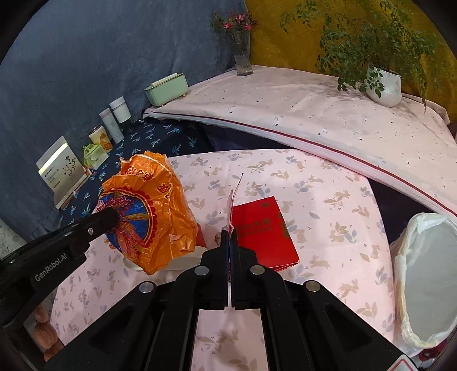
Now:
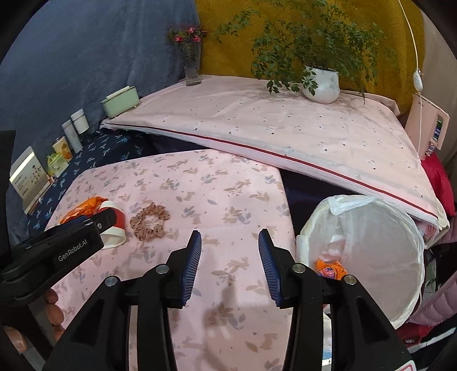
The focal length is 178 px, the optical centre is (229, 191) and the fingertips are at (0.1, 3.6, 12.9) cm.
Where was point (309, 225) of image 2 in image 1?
[405, 244]
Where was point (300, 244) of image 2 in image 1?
[401, 265]
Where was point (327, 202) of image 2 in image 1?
[416, 220]
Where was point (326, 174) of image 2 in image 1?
[412, 190]
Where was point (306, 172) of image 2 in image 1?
[395, 186]
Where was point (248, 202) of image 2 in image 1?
[351, 218]
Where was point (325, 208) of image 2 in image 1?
[415, 227]
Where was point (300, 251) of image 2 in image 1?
[402, 273]
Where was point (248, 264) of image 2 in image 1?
[358, 287]
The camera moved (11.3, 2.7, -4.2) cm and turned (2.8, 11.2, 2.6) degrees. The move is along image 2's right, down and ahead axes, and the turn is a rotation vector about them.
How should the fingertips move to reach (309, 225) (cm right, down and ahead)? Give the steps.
In image 1: (405, 244)
Lens distortion: too large to triangulate
Depth ≈ 23.6 cm
Right of the camera ≈ 11.5 cm
Down from the camera ≈ 4.8 cm
From the fingertips = (right, down, depth) - fingertips = (11.5, 4.8, 23.6) - (0.1, 3.6, 12.9) = (11.4, 1.2, 10.7) cm
Between the fingers? no
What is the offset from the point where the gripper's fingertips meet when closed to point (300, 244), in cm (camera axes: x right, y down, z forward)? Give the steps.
In image 1: (401, 265)
Lens distortion: too large to triangulate
Depth ≈ 21.9 cm
Right of the camera ≈ 9.5 cm
Down from the camera ≈ 7.1 cm
From the fingertips = (right, down, depth) - fingertips = (9.5, 7.1, 21.9) - (0.1, 3.6, 12.9) = (9.4, 3.5, 9.0) cm
Between the fingers? no
